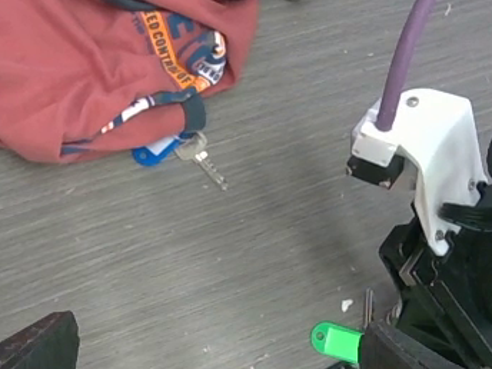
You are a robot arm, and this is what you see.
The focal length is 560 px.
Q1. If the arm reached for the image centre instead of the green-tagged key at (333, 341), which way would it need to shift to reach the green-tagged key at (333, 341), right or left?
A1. right

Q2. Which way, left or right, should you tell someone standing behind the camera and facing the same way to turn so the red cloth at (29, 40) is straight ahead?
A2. left

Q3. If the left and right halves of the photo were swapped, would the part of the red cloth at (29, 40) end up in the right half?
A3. yes

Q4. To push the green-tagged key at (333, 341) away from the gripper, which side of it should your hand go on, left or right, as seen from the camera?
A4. left

